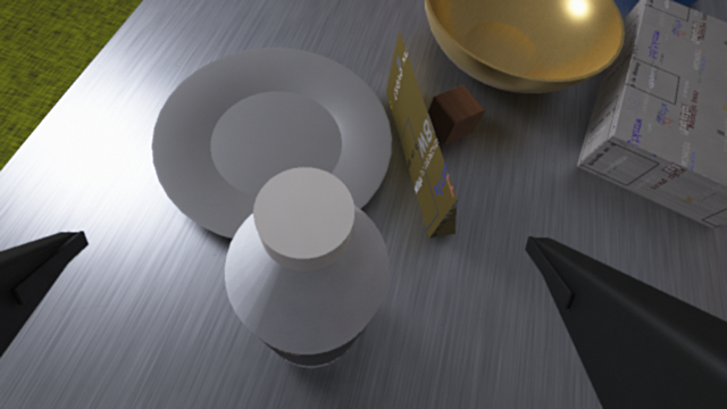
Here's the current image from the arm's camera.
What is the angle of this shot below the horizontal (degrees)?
64°.

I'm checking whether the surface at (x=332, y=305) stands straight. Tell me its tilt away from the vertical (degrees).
31°.

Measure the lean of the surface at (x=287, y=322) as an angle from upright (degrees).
31°.

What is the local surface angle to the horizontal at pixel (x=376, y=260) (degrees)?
59°.

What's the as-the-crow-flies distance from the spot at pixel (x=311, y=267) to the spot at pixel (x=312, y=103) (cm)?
26.4 cm.

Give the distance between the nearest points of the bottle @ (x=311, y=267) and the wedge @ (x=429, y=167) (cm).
7.5 cm.

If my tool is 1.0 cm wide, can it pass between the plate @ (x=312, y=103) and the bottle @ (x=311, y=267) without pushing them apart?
Yes.

